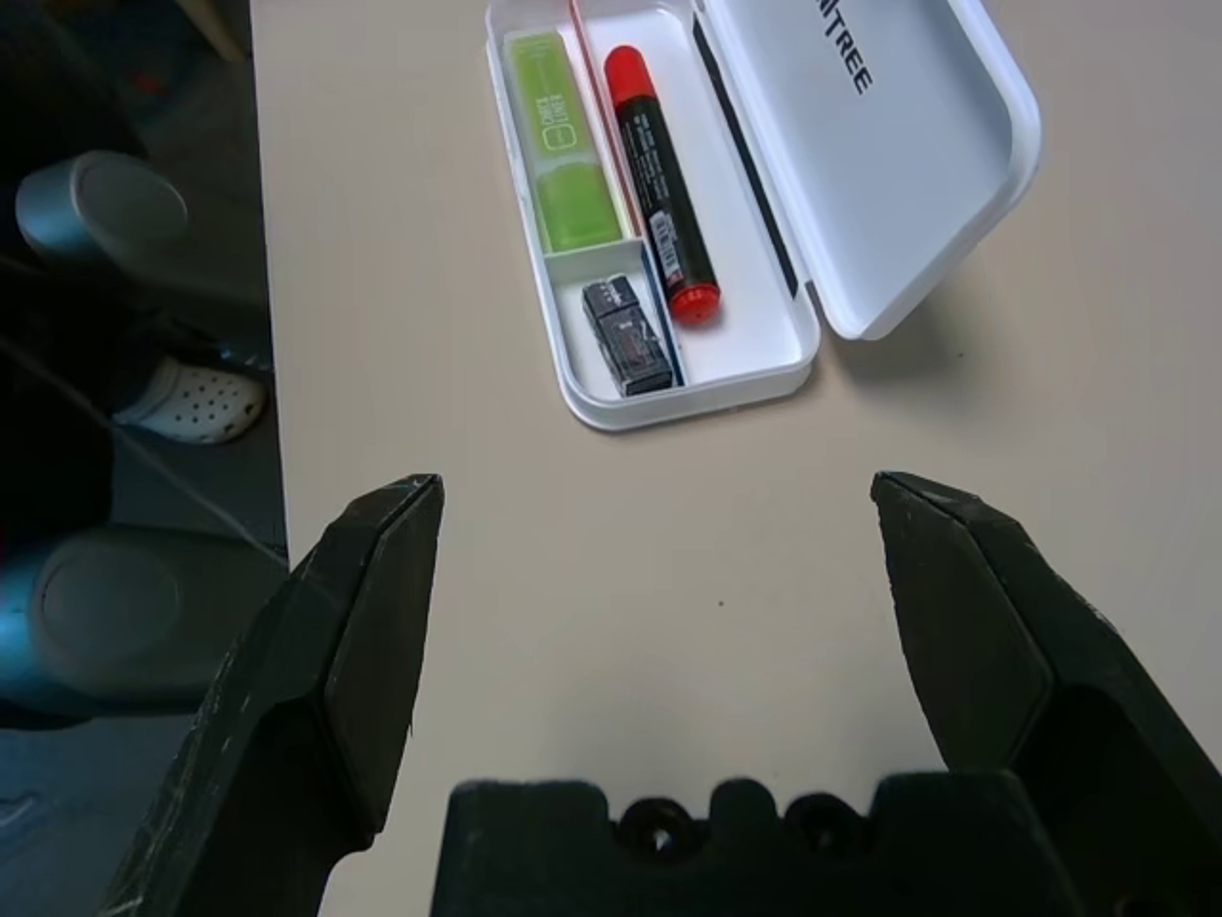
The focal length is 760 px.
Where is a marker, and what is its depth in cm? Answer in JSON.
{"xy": [694, 295], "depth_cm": 24.9}
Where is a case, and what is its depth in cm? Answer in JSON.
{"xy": [842, 186], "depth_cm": 23.9}
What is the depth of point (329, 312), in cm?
26.4
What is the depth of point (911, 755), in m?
0.203
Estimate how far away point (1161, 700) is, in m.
0.072
